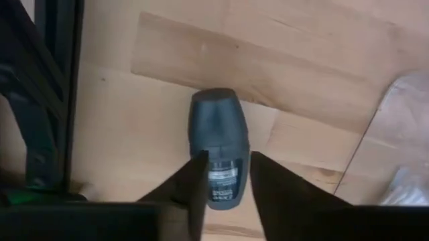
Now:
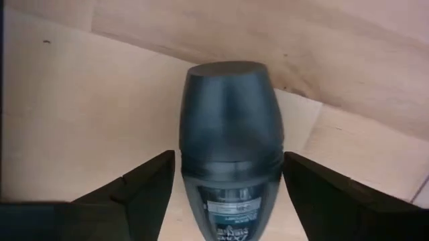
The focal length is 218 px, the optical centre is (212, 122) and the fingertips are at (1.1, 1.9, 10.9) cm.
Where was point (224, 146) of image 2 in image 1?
[213, 137]
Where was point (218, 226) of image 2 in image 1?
[213, 188]
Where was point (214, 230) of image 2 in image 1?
[211, 191]
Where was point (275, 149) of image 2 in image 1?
[243, 138]
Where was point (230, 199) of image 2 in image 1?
[218, 169]
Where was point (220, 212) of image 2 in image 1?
[214, 178]
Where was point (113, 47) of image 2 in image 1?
[144, 81]
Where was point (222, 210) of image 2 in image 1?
[214, 177]
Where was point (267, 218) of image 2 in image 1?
[244, 184]
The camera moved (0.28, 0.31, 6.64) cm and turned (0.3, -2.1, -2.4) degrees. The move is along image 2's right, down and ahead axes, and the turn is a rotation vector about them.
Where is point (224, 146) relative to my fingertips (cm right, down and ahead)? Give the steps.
Same point in image 1: (213, 137)
Lens distortion: small
With the camera's turn undone = (213, 137) rotated by (-0.3, 2.1, 2.4) degrees = (220, 138)
Shift in y = 138 - 146 = -8 px, too small to triangulate
Depth by eye ≈ 8.3 cm
Right of the camera = (x - centre x) * depth / focal length = (224 - 212) * 8.3 / 218 = 0.5 cm
Down from the camera = (y - centre y) * depth / focal length = (146 - 122) * 8.3 / 218 = 0.9 cm
Offset = (right, down, depth) - fingertips = (0.5, 0.9, 8.3) - (1.1, 1.9, 10.9) = (-0.6, -1.0, -2.6) cm
Is that point where the fingertips would close? no
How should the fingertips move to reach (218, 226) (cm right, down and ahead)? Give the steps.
Same point in image 1: (213, 188)
Lens distortion: small
With the camera's turn undone = (213, 188) rotated by (-0.3, 2.1, 2.4) degrees = (218, 189)
Shift in y = 189 - 226 = -37 px
Pixels from centre = 189 - 122 = 67 px
Depth = (focal length * move down - pixels from centre * move ahead) / shift = (218 * 0.31 - 67 * 6.64) / (-37) = (67.58 - 444.88) / (-37) = -377.3 / (-37) = 10.2 cm
Right of the camera = (x - centre x) * depth / focal length = (218 - 212) * 10.2 / 218 = 0.3 cm
Down from the camera = (y - centre y) * depth / focal length = (226 - 122) * 10.2 / 218 = 4.9 cm
Offset = (right, down, depth) - fingertips = (0.3, 4.9, 10.2) - (1.1, 1.9, 10.9) = (-0.8, 3.0, -0.7) cm
Is that point where the fingertips would close? no
